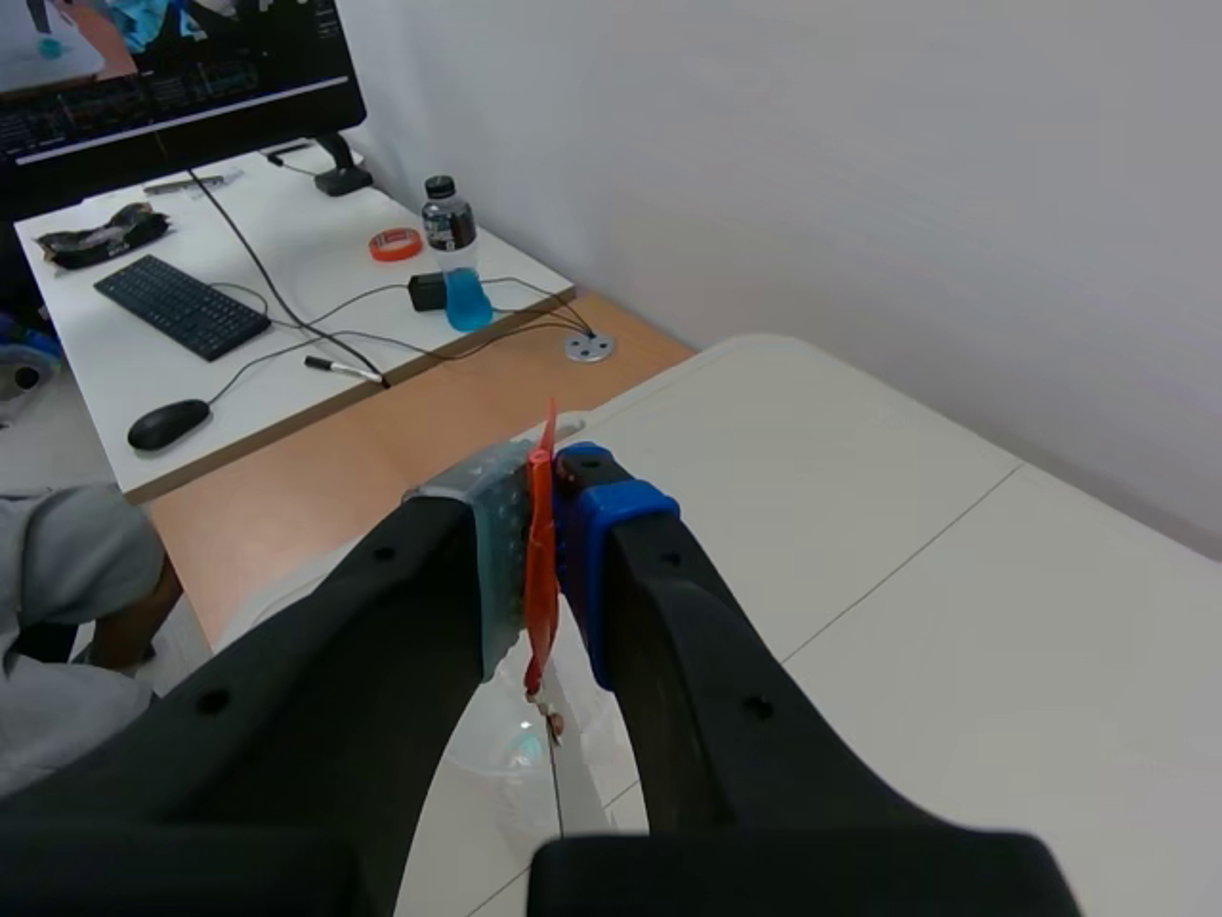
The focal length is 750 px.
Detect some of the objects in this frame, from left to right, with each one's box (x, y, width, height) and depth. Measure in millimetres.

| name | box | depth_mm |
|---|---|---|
| computer monitor | [0, 0, 365, 220] | 1128 |
| black keyboard | [95, 256, 176, 105] | 1197 |
| black computer mouse | [128, 399, 84, 52] | 981 |
| black power adapter | [409, 273, 38, 38] | 1165 |
| plastic bottle | [422, 176, 71, 156] | 1020 |

